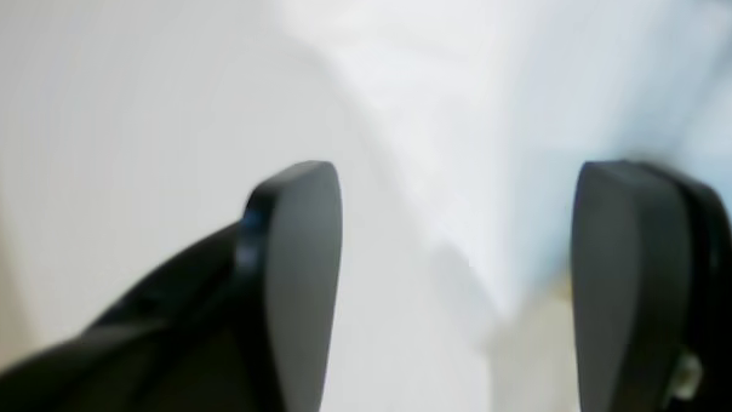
* **depth at the spot at pixel (148, 7) (cm):** 29
* **camera depth of the spot at pixel (508, 379) (cm):** 16
* **closer one (the spot at pixel (449, 335), the spot at pixel (177, 55)):** spot at pixel (449, 335)
* **distance camera to the spot at pixel (173, 193) (cm):** 26
* **sensor-to-spot at pixel (369, 178) distance (cm):** 20
* **the spot at pixel (624, 365) distance from lens (cm):** 8
